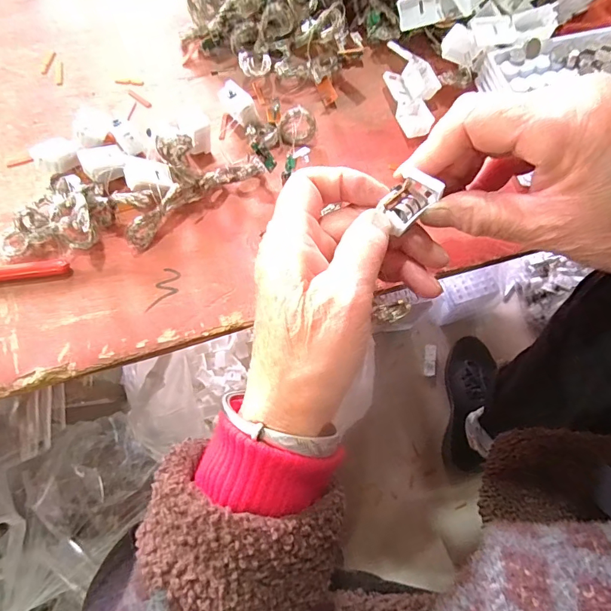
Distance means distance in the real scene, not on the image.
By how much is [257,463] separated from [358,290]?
0.081 m

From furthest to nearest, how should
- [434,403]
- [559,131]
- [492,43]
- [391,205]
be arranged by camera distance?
1. [434,403]
2. [492,43]
3. [391,205]
4. [559,131]

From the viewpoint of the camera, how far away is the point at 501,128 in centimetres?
17.0

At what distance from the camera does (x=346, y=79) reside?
0.321 meters

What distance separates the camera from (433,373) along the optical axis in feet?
2.544

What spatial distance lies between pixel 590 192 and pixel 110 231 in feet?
0.863

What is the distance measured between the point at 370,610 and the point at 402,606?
2.3 centimetres

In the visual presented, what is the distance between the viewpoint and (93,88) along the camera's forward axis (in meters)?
0.320

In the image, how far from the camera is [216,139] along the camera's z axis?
12.00 inches

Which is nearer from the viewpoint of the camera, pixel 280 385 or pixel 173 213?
pixel 280 385

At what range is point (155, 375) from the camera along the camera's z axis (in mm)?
471

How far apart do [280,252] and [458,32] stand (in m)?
0.225

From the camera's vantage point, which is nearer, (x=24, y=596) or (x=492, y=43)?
(x=492, y=43)

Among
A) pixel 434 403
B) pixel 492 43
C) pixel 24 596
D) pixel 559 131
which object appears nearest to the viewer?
pixel 559 131

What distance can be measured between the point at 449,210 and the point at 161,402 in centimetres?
39.1

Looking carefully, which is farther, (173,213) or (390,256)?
(173,213)

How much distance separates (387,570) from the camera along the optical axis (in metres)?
0.661

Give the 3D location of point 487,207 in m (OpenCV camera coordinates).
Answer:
(0.082, -0.044, 0.191)

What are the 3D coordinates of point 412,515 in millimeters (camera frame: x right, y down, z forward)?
(174, 342, 696)

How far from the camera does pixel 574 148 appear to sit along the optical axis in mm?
160

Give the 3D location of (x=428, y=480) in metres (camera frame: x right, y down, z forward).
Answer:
(0.207, 0.296, 0.719)

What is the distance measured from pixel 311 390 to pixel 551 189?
129 mm

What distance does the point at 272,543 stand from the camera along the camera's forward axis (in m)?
0.168
